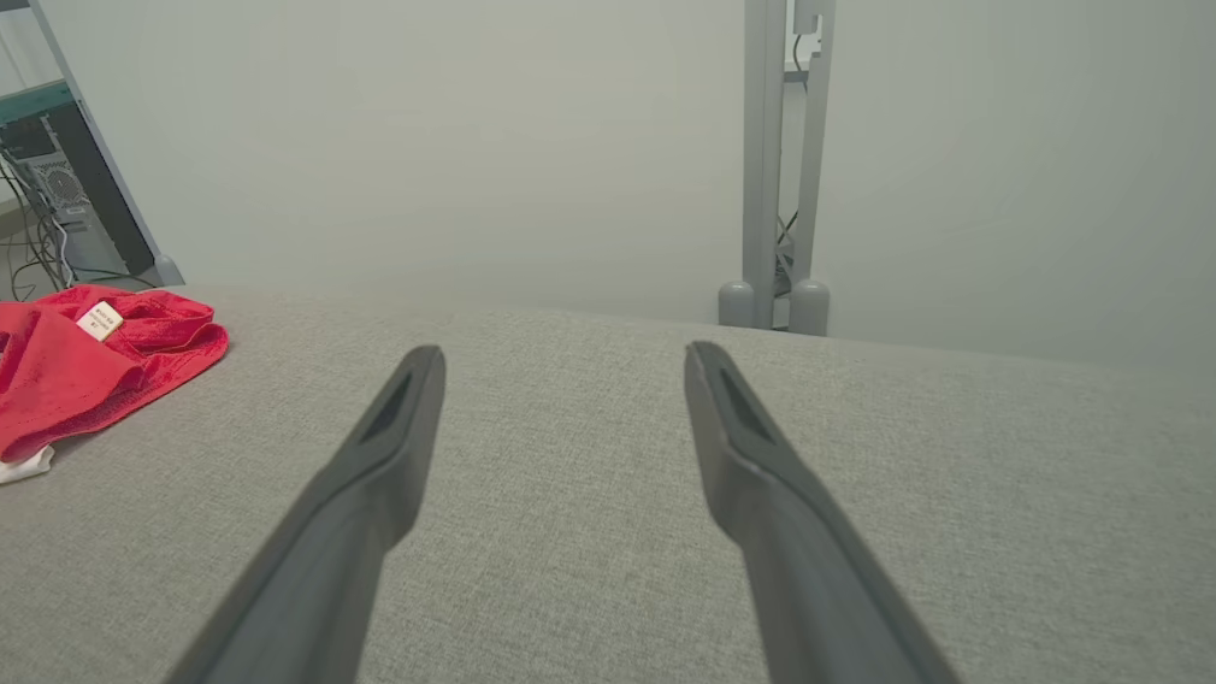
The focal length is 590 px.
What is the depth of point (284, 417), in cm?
32.5
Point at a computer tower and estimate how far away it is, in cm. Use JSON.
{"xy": [46, 140], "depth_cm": 125.2}
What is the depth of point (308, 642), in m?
0.06
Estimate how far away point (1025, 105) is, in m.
0.48
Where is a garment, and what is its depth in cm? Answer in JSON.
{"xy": [13, 384], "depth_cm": 32.8}
